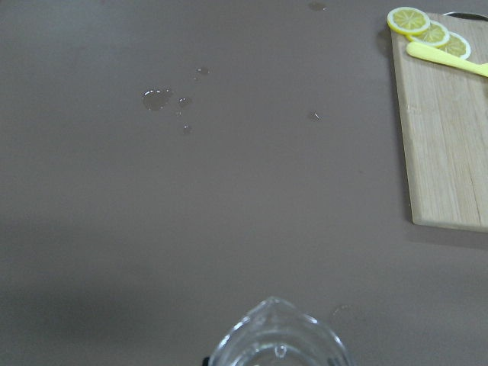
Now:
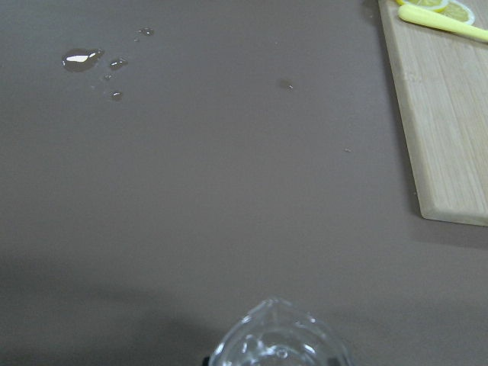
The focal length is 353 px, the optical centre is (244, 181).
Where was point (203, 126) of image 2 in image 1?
[253, 154]
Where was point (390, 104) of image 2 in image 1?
[395, 130]
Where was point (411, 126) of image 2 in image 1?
[409, 152]
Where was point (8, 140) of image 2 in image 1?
[116, 168]
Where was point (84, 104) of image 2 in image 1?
[164, 137]
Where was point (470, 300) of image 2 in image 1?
[442, 283]
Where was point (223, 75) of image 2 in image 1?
[265, 109]
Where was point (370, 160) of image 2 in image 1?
[377, 179]
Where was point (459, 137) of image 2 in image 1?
[446, 161]
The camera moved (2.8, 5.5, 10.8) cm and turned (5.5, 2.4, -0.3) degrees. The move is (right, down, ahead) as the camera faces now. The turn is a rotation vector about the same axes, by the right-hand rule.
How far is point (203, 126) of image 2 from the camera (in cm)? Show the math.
In image 1: (253, 154)
Lens distortion: small
With the camera's turn undone = (253, 154) rotated by (-5.5, -2.4, 0.3) degrees = (238, 188)
Parallax in y = 188 − 126 = 62 px
Pixels from centre = 188 − 181 = 7 px
Depth = (focal length × move down − pixels from centre × move ahead) / parallax = (353 × 5.5 − 7 × 10.8) / 62 = (1941.5 − 75.6) / 62 = 1865.9 / 62 = 30.1 cm
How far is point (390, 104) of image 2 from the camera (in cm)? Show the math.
In image 1: (395, 130)
Lens distortion: small
With the camera's turn undone = (395, 130) rotated by (-5.5, -2.4, 0.3) degrees = (377, 166)
Parallax in y = 166 − 104 = 62 px
Pixels from centre = 166 − 181 = -15 px
Depth = (focal length × move down − pixels from centre × move ahead) / parallax = (353 × 5.5 − (-15) × 10.8) / 62 = (1941.5 − (-162)) / 62 = 2103.5 / 62 = 33.9 cm
